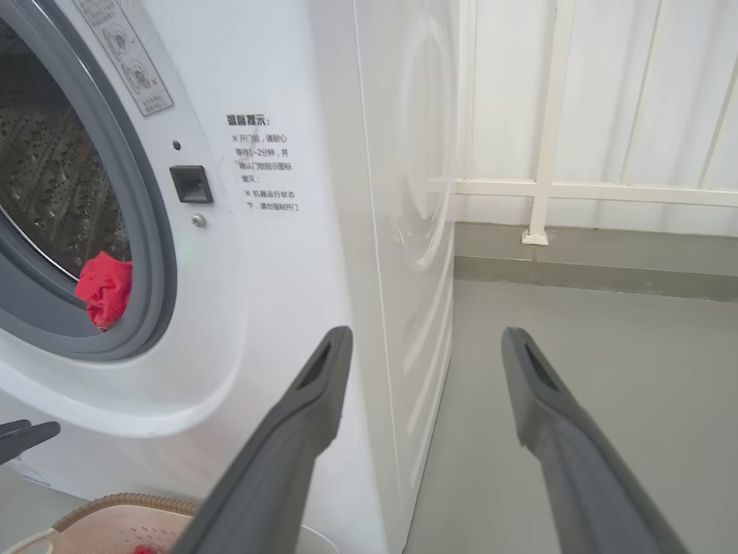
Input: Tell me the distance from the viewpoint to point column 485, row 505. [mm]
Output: ~498 millimeters
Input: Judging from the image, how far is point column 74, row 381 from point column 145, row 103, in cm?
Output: ~33.0 centimeters
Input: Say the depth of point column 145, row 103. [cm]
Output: ~23.0 centimeters
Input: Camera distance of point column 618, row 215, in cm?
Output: ~111.5 centimeters
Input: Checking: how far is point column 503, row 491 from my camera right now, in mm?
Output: ~513 millimeters
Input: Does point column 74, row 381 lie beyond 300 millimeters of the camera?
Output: Yes
